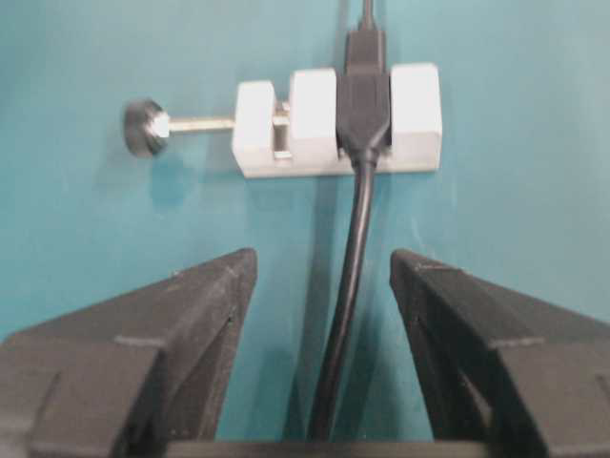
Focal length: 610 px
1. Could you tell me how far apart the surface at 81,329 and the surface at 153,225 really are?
I'd say 0.104 m.
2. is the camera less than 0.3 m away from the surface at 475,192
yes
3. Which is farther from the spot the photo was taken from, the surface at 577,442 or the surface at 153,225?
It would be the surface at 153,225.
